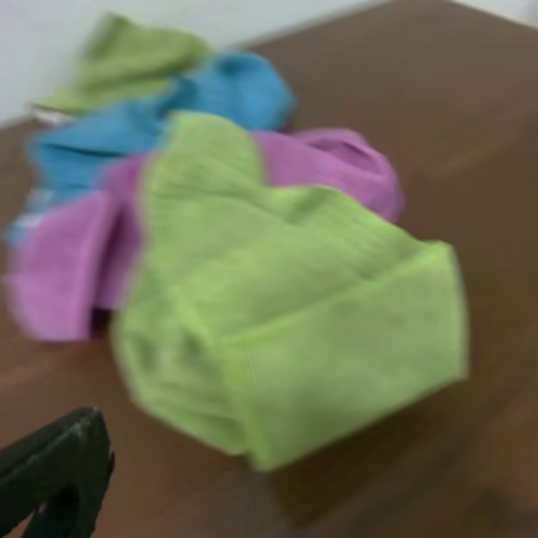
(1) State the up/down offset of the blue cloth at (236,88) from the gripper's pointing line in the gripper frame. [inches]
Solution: up 1.6 inches
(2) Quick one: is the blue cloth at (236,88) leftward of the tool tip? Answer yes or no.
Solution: yes
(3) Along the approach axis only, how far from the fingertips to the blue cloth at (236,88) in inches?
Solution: around 13.6 inches
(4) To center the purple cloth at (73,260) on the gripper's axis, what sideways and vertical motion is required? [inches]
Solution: left 5.6 inches and down 1.4 inches
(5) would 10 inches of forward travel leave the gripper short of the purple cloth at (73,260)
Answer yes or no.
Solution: no
